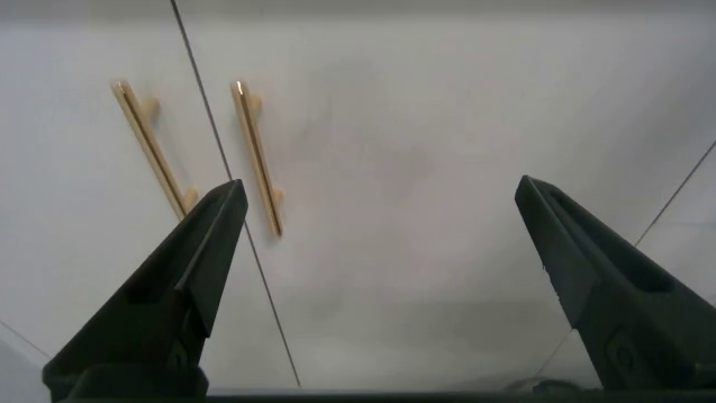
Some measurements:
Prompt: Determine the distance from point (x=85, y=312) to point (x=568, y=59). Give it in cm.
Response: 58.2cm.

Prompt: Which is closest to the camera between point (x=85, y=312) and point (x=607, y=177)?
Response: Point (x=607, y=177).

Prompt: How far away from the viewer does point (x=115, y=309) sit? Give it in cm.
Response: 7.5cm.

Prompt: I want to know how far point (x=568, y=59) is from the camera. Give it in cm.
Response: 22.8cm.

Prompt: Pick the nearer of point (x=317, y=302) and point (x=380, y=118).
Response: Point (x=380, y=118).

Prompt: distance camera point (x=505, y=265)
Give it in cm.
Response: 38.6cm.

